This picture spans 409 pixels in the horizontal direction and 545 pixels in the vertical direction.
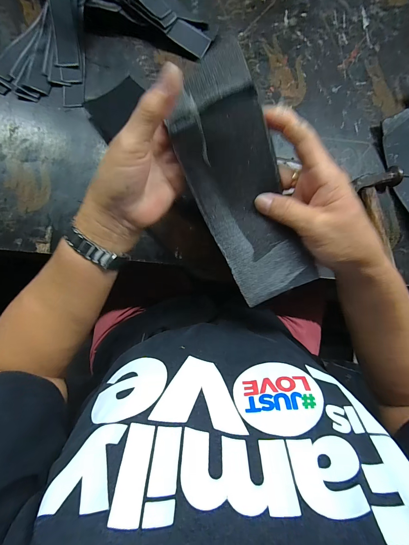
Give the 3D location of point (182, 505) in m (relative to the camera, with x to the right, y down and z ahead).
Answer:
(-0.012, 0.126, 0.142)

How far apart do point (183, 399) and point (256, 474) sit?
0.066 m

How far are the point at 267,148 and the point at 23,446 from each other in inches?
11.76

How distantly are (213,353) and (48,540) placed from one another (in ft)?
0.526

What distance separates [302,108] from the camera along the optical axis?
0.389 metres

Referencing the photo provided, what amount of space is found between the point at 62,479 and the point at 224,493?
0.095m

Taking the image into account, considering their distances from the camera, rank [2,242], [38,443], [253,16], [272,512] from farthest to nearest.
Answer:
[253,16] → [2,242] → [38,443] → [272,512]

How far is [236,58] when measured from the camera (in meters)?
0.203

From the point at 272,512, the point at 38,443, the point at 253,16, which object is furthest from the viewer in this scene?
the point at 253,16

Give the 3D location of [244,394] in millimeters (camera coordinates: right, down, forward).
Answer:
(34, 102, 220)

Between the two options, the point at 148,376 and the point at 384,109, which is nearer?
the point at 148,376

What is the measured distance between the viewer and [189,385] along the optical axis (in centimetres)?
20.9

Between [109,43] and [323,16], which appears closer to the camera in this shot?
[109,43]

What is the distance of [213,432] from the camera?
0.603ft

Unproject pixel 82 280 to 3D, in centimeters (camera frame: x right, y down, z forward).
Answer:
(-11.1, 0.8, 23.9)

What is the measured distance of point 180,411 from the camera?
0.188m

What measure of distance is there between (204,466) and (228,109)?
254mm

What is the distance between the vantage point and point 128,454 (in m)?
0.161

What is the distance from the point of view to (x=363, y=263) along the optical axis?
221mm

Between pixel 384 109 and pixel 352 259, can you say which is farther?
pixel 384 109

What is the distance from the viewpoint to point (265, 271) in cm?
24.5

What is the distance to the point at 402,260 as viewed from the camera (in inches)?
16.09

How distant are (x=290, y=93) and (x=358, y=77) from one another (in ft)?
0.381
